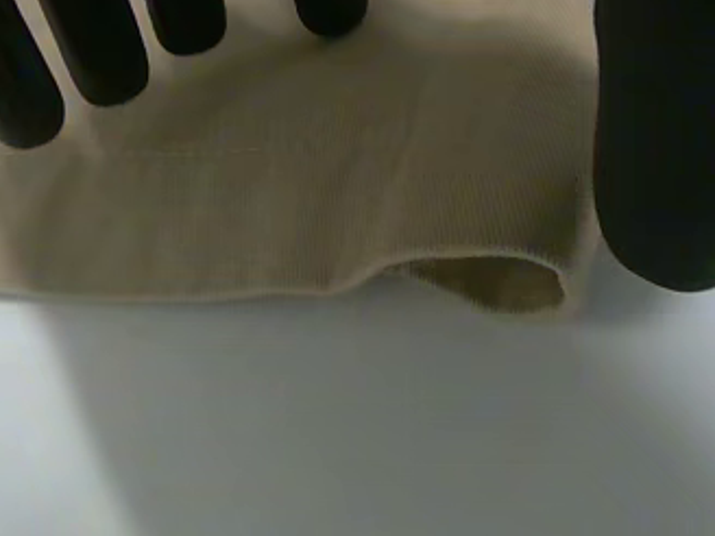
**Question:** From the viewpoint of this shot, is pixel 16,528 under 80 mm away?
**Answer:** nope

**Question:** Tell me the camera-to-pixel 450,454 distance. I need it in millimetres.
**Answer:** around 128 mm

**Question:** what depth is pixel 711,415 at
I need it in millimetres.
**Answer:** around 126 mm

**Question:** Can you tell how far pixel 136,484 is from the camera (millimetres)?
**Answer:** around 131 mm

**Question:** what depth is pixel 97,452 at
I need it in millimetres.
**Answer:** around 134 mm

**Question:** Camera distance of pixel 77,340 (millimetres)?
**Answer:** around 143 mm

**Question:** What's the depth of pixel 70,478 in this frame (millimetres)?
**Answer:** around 133 mm

